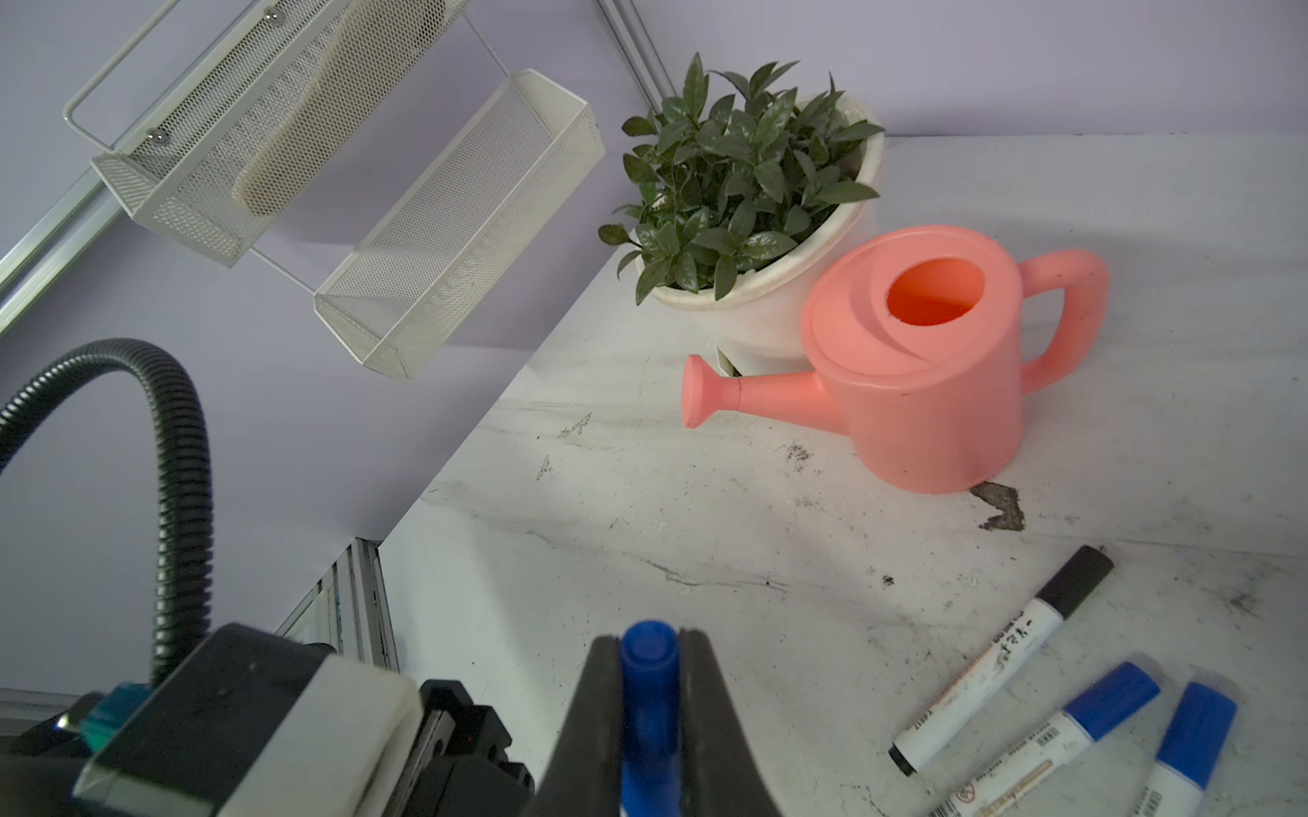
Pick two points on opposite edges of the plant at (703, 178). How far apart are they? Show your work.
Physical size ≈ 17.5 cm
Endpoints: (605, 243), (840, 90)
Size in pixels = √((840 - 605)² + (243 - 90)²) = 280 px
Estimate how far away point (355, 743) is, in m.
0.09
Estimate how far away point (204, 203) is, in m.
0.34
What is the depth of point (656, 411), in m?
0.45
